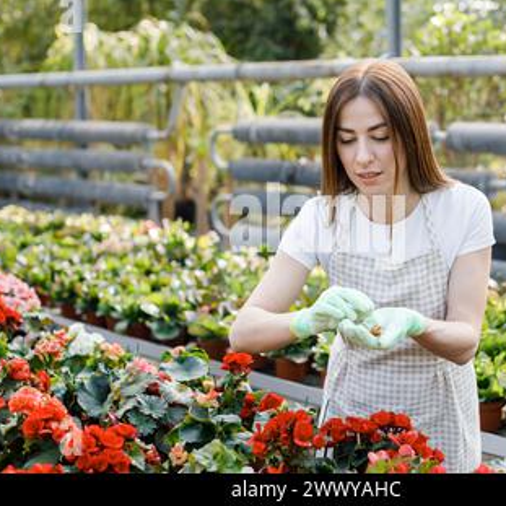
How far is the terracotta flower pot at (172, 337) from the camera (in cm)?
387.9
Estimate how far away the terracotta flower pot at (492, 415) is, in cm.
287.6
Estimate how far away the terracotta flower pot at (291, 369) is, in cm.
340.8
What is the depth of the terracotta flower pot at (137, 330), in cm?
400.8
